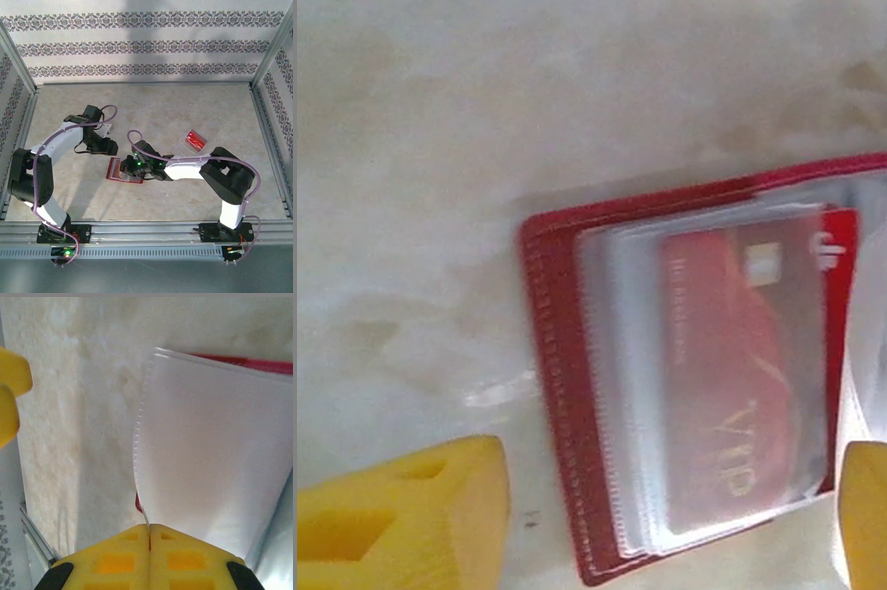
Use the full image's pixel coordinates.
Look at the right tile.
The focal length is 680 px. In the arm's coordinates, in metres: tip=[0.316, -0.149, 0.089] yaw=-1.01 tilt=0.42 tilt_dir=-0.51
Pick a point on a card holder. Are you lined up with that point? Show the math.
Card holder: pixel (559, 376)
Spot straight below the gripper: (558, 297)
Offset right in the image ~ -0.001 m
Offset up in the image ~ -0.021 m
Image right, in the arm's axes = (cos(yaw), sin(yaw)) = (cos(-1.01), sin(-1.01)) = (0.532, -0.847)
Image up, in the arm's axes = (-sin(yaw), cos(yaw)) = (0.847, 0.532)
Move = offset right * image right + offset up * image up = -0.001 * (0.532, -0.847) + (-0.021) * (0.847, 0.532) = (-0.018, -0.010) m
Target = tip + move = (0.316, -0.149) + (-0.018, -0.010) = (0.298, -0.159) m
Distance to move = sqrt((-0.018)**2 + (-0.010)**2) = 0.021 m
Lined up (within 0.02 m)? 0.021 >= 0.02, so no
